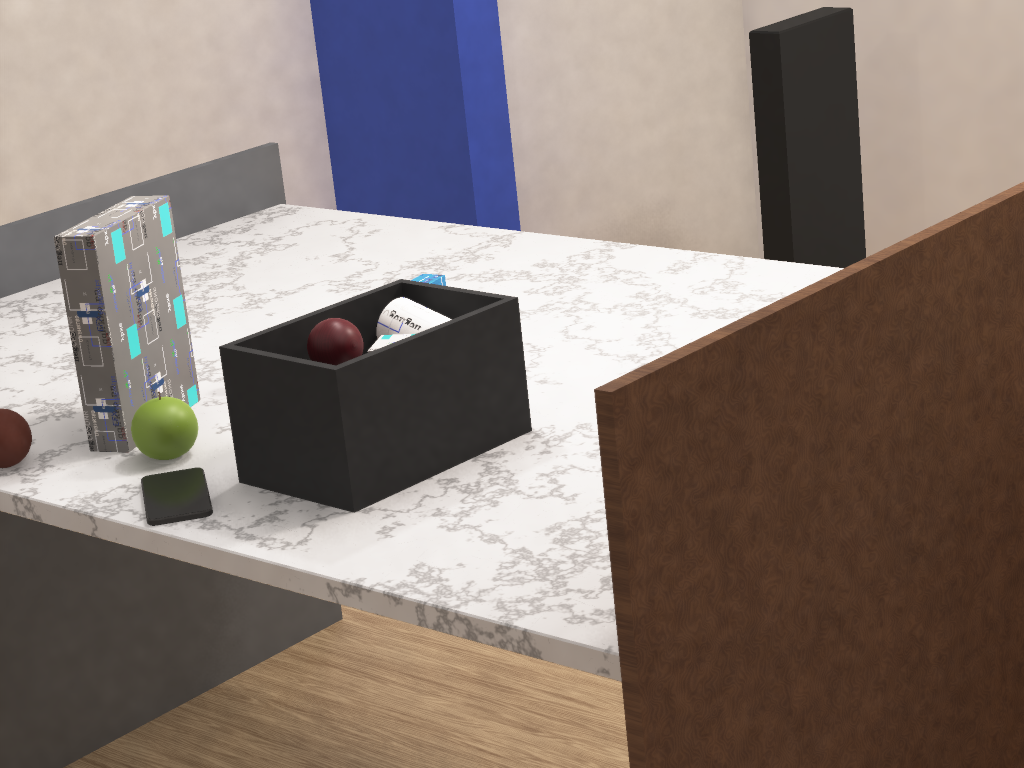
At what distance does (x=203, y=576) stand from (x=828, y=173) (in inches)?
67.68

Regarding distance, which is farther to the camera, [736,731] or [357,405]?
[357,405]

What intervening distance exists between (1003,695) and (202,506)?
967 mm

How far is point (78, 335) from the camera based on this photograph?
9.089 feet

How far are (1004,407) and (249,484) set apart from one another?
2.894ft

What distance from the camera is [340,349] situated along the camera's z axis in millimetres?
2620

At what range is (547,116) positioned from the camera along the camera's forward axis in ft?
18.936

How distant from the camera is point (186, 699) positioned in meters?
4.016

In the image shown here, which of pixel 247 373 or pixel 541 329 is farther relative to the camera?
pixel 541 329

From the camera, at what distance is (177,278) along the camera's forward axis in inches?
114.71

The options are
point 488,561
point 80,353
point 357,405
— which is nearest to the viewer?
point 488,561

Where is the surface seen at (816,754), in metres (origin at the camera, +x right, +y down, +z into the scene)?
(0.319, 0.388, 2.343)

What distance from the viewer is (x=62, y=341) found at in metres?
3.318

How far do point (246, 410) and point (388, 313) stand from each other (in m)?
0.224

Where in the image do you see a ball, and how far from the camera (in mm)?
(334,342), 2618 mm

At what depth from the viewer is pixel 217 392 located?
9.853 feet

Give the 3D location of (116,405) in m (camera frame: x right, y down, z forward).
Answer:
(-0.492, 0.027, 2.786)

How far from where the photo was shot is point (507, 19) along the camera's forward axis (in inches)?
222.41
